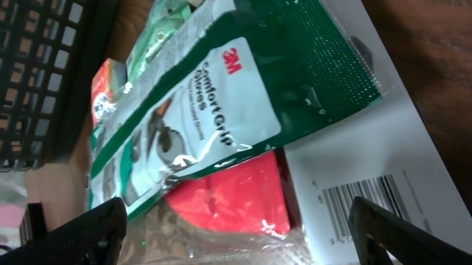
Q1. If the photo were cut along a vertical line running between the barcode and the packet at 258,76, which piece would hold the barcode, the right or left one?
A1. Right.

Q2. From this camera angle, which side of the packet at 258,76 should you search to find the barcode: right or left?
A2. Right.

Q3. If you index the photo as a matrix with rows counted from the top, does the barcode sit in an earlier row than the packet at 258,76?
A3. No.

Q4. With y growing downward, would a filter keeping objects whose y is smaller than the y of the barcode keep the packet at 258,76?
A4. Yes.

